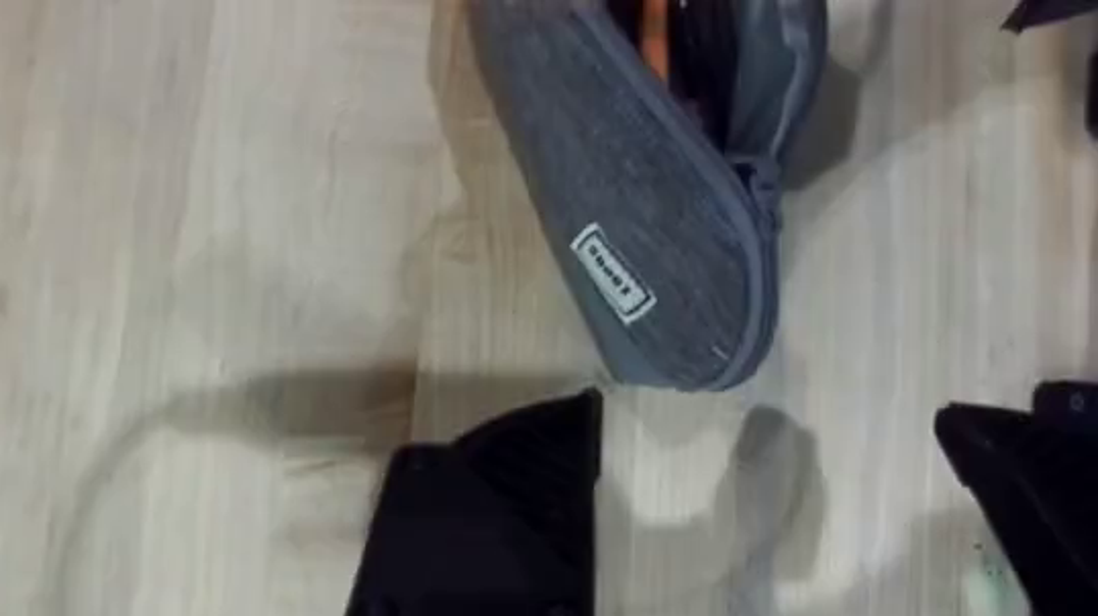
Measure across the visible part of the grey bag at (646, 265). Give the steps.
Real span: about 12.0 cm
Edges: (646, 66), (646, 384)
Apparent span = 384 - 66 = 318 px
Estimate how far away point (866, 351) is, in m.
0.342
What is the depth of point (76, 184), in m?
0.276
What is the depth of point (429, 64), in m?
0.310
